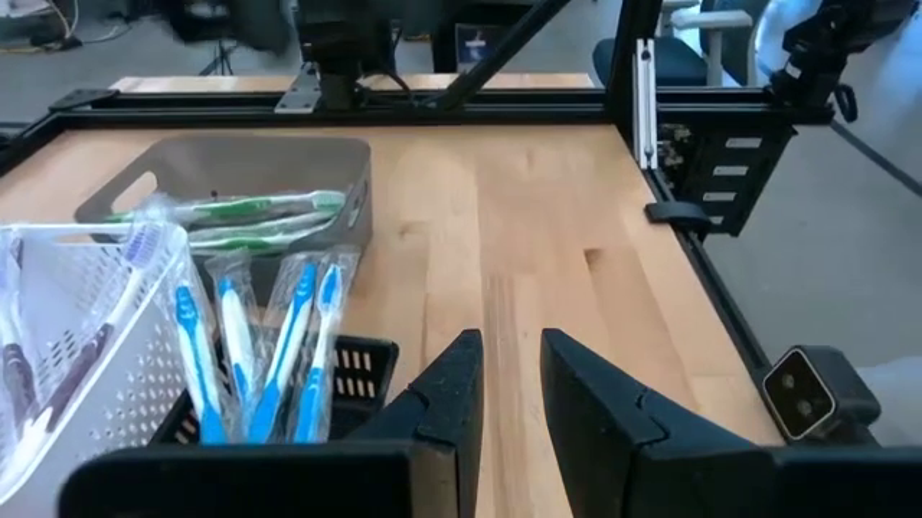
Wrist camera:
### The grey bin @ (203, 166) right or left of gripper?
[A] right
[B] left
[B] left

### Does the toothbrush @ (293, 331) lie within 10 centimeters of the gripper's fingertips in a direct line?
[A] No
[B] Yes
[A] No

### Moving the toothbrush @ (293, 331) so it sits at the grey bin @ (203, 166): farther from the camera, or closer to the camera?
[A] farther
[B] closer
[A] farther

